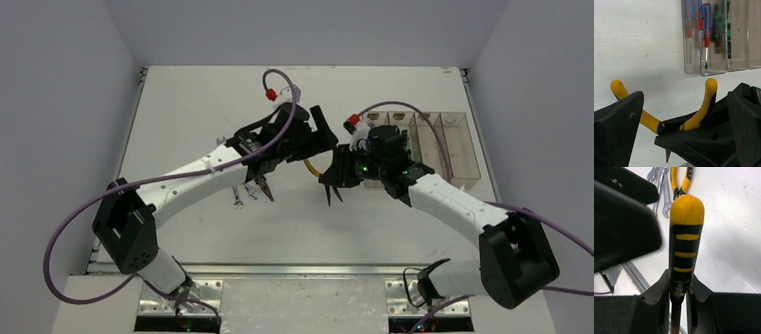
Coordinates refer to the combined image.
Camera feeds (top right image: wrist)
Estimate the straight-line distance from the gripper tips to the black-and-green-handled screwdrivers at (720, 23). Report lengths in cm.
Around 30.1 centimetres to the black-and-green-handled screwdrivers at (720, 23).
